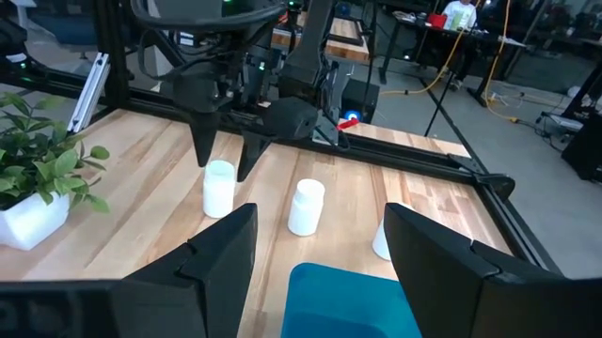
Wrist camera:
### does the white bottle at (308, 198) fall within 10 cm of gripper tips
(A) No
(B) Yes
A

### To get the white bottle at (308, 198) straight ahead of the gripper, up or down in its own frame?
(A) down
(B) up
A

